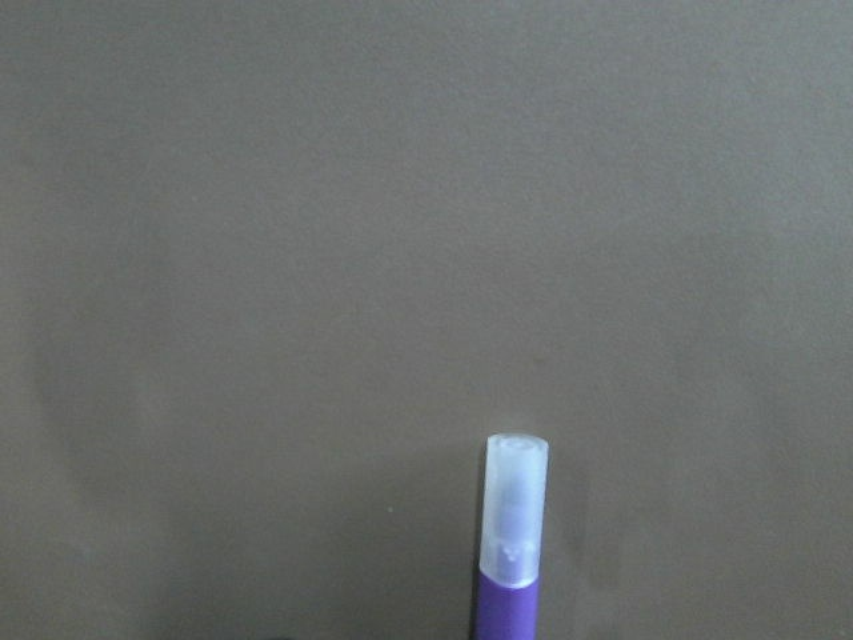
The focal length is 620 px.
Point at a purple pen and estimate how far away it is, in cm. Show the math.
Location: (516, 456)
Edges: (482, 535), (540, 539)
Apparent size = sqrt((540 - 482)**2 + (539 - 535)**2) = 58 px
True size ~ 1.5 cm
Distance from the camera = focal length * true size / apparent size = 620 * 1.5 / 58 = 16.0 cm
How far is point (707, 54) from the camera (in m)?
0.153
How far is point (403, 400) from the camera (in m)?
0.164
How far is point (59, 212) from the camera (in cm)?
15.8
